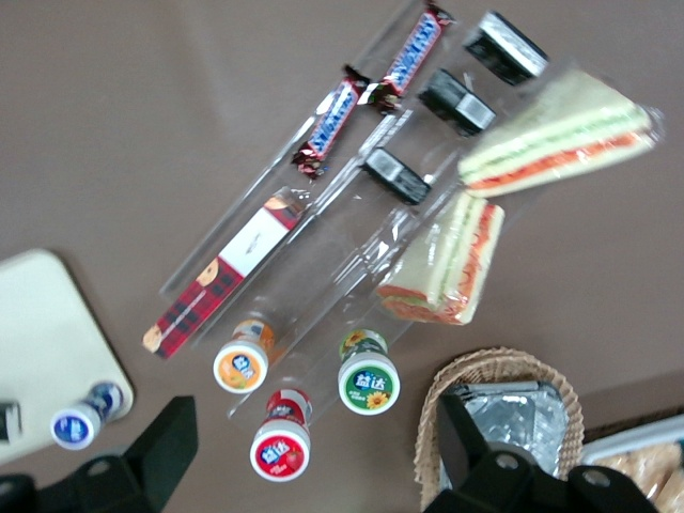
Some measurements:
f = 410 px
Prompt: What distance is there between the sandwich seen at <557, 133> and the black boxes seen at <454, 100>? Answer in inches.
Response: 4.3

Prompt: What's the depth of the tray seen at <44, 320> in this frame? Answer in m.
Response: 0.586

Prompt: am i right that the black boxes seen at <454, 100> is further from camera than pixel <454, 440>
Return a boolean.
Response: true

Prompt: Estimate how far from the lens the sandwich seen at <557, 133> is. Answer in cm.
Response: 33.5

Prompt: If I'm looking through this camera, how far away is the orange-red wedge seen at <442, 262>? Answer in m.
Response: 0.346

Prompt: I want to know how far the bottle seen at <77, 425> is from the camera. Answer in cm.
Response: 52.9

